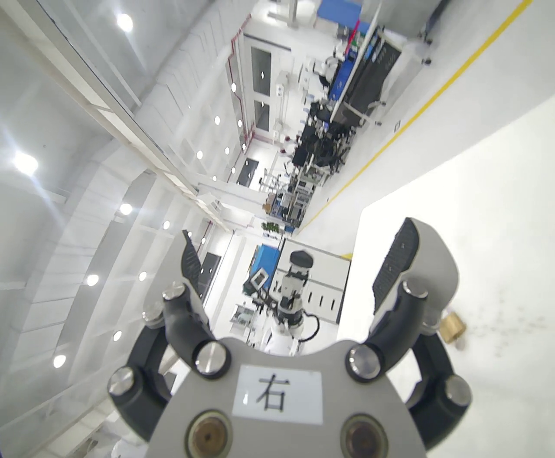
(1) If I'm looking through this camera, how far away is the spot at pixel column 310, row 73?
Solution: About 3659 mm
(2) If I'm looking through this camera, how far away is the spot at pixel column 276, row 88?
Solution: About 5588 mm
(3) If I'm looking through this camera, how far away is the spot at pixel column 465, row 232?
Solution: About 370 mm
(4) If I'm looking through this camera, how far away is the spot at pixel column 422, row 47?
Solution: About 2314 mm
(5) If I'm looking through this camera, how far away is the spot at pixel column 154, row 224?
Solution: About 4304 mm
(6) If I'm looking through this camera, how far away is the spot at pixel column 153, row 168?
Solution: About 3694 mm
